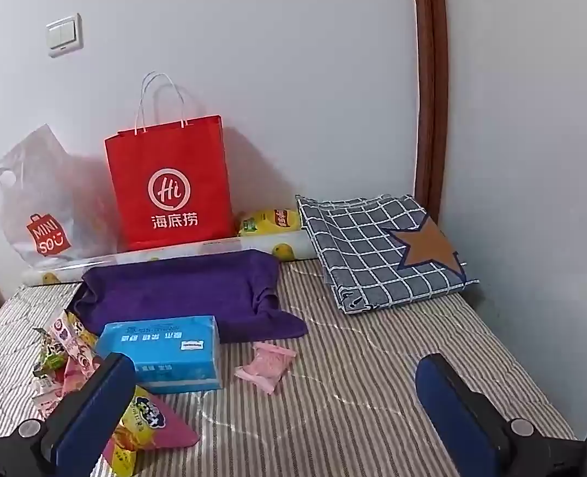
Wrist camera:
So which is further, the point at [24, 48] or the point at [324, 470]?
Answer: The point at [24, 48] is the farther one.
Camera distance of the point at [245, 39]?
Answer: It's roughly 23.6 inches from the lens.
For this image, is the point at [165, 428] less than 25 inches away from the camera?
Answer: yes
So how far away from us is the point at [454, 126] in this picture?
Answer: Depth: 25.8 inches.
